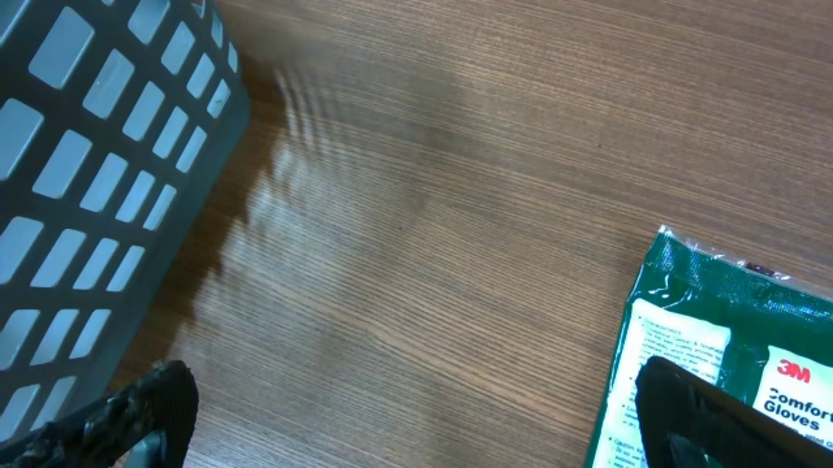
distance gripper fingertips→the green packet @ (x=721, y=316)? Tell me briefly.
Roughly 22.1 centimeters.
